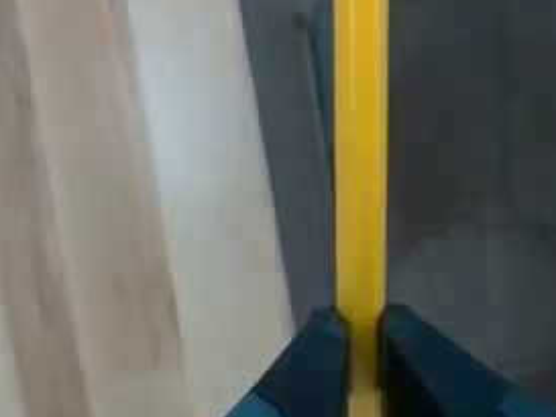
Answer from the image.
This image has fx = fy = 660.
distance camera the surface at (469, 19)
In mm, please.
Around 238 millimeters.
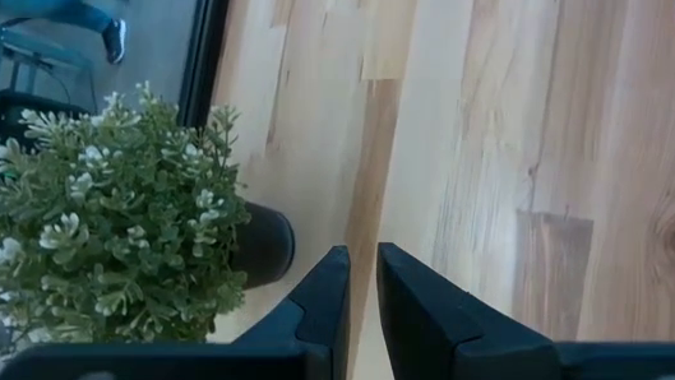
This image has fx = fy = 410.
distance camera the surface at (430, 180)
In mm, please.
Around 288 millimeters.
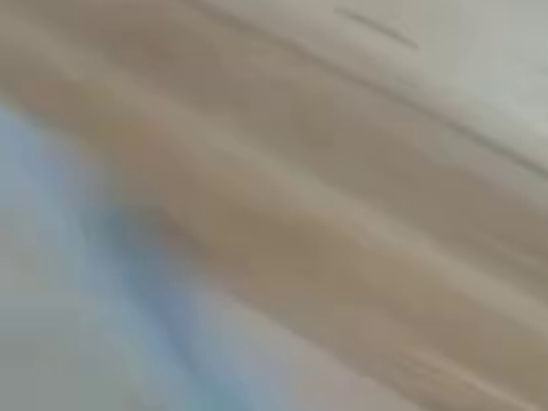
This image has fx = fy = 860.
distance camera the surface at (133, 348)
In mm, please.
Around 279 millimeters.
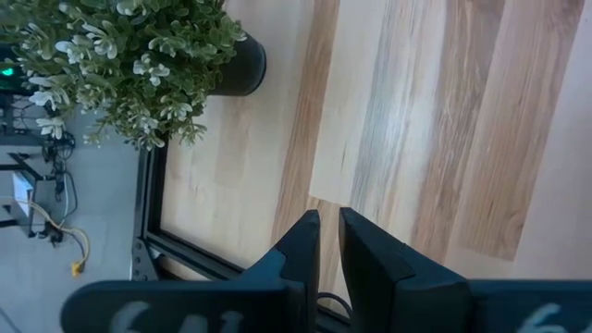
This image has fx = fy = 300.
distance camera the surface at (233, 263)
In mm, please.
Around 359 millimeters.
